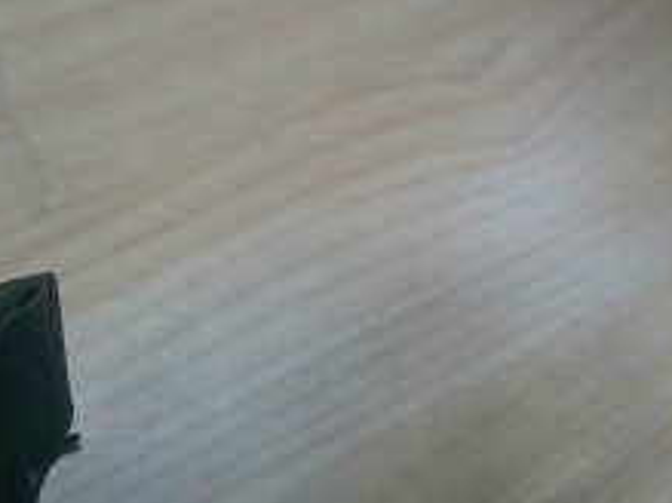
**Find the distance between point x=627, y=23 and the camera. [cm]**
19.8 cm.

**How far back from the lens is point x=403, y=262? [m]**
0.157 m.

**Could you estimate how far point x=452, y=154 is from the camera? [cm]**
17.4 cm.

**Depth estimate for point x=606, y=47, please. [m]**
0.193 m.

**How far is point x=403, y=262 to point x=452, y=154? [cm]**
3.5 cm.

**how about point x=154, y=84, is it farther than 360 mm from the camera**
No.

